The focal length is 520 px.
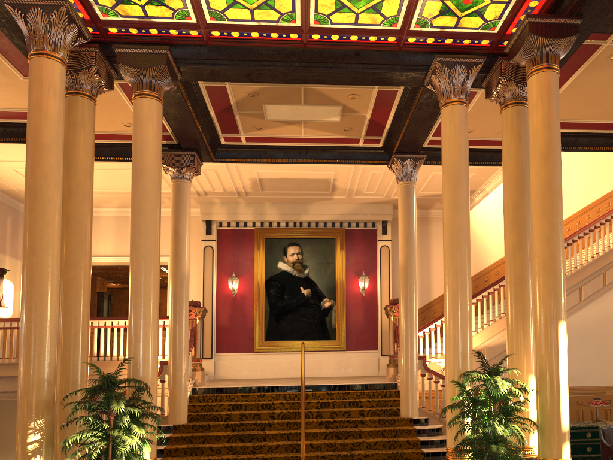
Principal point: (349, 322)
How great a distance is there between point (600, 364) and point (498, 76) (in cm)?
724

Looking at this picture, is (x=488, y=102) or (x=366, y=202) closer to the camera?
(x=488, y=102)

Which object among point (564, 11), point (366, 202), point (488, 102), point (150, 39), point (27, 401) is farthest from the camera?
point (366, 202)

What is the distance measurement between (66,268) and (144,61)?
266 cm

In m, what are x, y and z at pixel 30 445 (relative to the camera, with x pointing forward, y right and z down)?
(5.27, -3.19, 1.24)

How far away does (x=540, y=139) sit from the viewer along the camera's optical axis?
597 cm

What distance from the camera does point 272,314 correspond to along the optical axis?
1443 centimetres

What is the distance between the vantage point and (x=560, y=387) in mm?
5761

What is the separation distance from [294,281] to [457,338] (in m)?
8.59

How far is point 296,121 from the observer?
9106 millimetres

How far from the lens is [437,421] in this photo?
9.76 m

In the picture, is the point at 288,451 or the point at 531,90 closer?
the point at 531,90

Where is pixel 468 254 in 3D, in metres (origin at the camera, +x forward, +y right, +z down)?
(6.67, 1.54, -0.87)

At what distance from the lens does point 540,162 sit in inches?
235

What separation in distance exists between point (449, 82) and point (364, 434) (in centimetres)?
573

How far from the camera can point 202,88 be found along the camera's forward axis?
25.8 feet

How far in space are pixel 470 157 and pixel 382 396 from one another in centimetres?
510

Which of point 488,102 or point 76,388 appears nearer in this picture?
point 76,388

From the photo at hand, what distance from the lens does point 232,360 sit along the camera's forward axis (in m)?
14.3

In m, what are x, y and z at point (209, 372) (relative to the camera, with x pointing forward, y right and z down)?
(14.10, -3.71, 1.36)

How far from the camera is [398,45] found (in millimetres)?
6832

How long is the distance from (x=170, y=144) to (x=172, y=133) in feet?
1.68

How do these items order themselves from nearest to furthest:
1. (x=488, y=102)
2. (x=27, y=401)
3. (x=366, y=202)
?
(x=27, y=401) < (x=488, y=102) < (x=366, y=202)
